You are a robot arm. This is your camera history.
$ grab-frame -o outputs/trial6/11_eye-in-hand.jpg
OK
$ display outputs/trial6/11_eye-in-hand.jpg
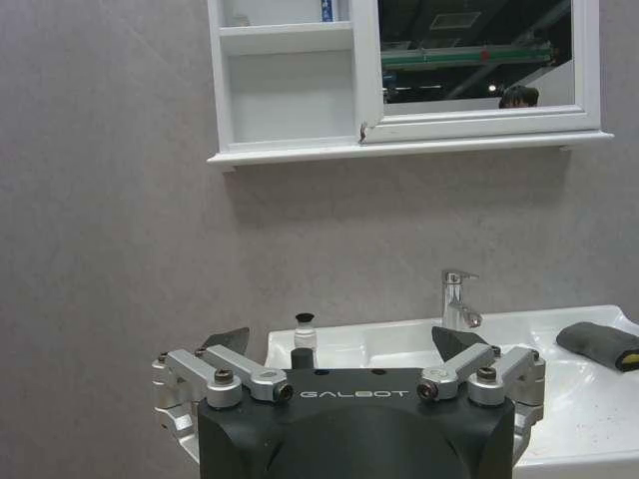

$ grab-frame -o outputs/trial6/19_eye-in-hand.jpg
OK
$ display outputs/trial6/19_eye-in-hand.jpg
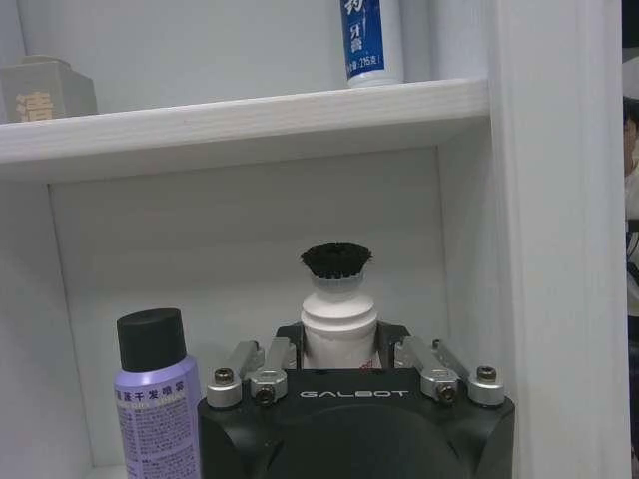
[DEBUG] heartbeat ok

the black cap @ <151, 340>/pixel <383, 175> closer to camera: the black cap @ <151, 340>
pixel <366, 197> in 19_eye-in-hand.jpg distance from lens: 25.5 centimetres
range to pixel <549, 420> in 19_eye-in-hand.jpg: 16.5 centimetres
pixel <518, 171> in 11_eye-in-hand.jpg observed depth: 74.5 centimetres
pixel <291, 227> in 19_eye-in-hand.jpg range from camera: 26.0 centimetres
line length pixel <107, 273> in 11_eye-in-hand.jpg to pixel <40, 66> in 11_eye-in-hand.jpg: 39.5 centimetres
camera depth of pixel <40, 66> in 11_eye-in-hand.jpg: 70.3 centimetres
